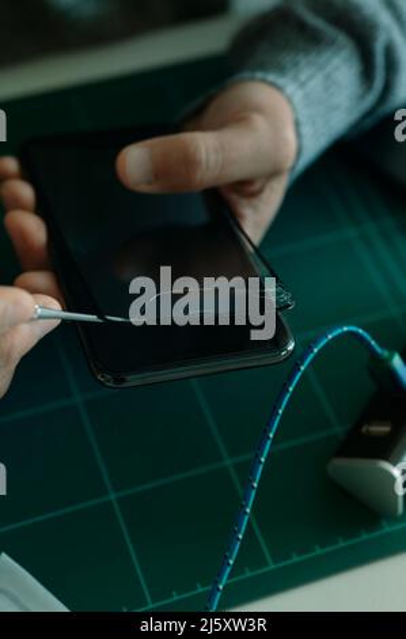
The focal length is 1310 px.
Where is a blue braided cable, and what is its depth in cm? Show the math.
Location: (266, 449)
Opposite edges: (207, 609), (340, 326)
Size in pixels = √((340 - 207)² + (609 - 326)²) = 313 px
True size ≈ 11.4 cm
Distance from the camera = focal length × true size / size in pixels = 1310 × 11.4 / 313 = 47.7 cm
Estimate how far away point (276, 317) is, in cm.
48.5
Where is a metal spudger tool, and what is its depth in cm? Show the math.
Location: (74, 316)
Opposite edges: (34, 313), (129, 321)
Size in pixels = √((129 - 34)² + (321 - 313)²) = 95 px
True size ≈ 3.3 cm
Distance from the camera = focal length × true size / size in pixels = 1310 × 3.3 / 95 = 45.5 cm
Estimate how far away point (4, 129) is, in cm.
62.7
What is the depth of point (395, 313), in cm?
57.4
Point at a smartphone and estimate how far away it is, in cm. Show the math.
Location: (135, 249)
Opposite edges: (42, 140), (230, 369)
Size in pixels = √((230 - 42)² + (369 - 140)²) = 296 px
True size ≈ 11.9 cm
Distance from the camera = focal length × true size / size in pixels = 1310 × 11.9 / 296 = 52.7 cm
